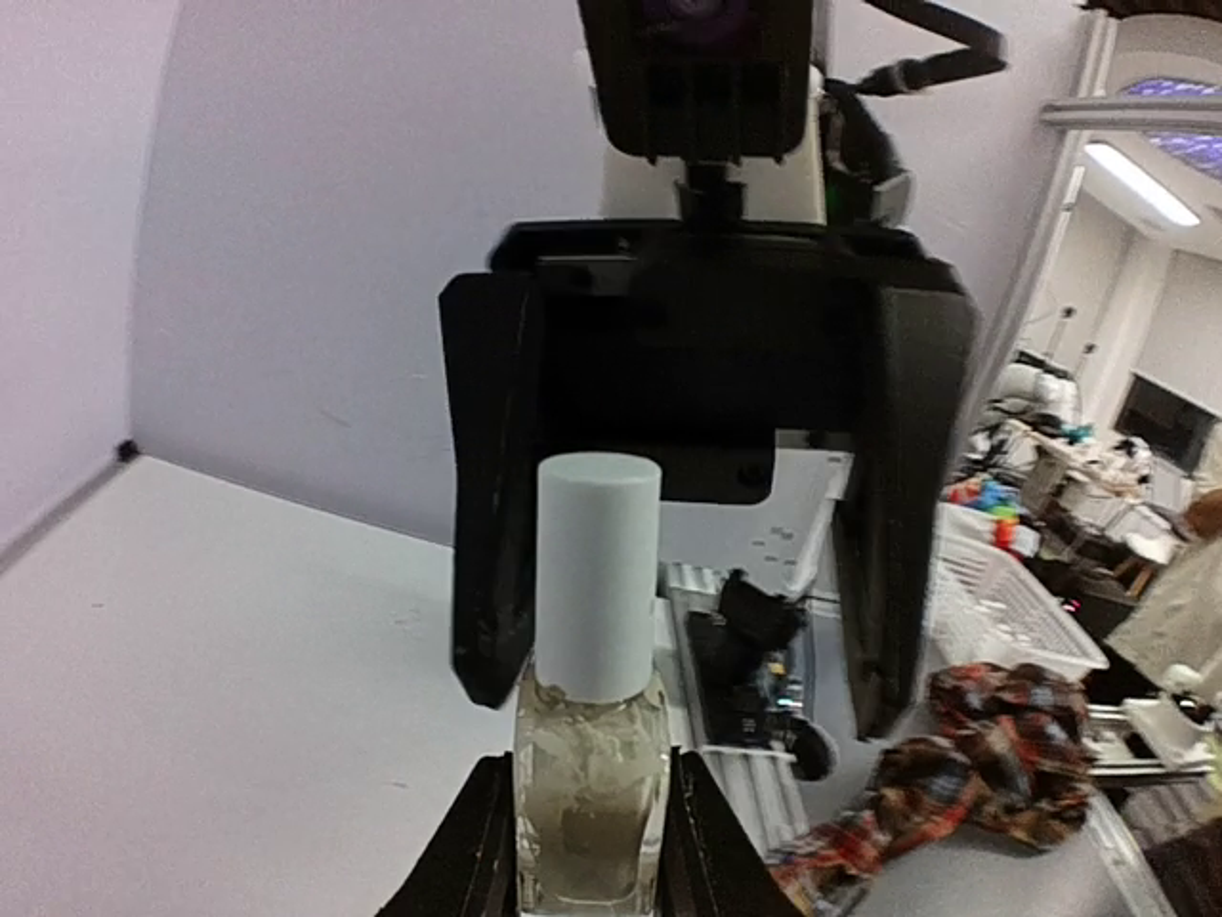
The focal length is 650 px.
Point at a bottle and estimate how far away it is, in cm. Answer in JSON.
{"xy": [592, 744], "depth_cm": 7.6}
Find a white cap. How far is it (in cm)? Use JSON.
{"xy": [600, 497], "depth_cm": 7.5}
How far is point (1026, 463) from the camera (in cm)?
265.5
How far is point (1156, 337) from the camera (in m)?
3.720
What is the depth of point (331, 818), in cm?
39.6
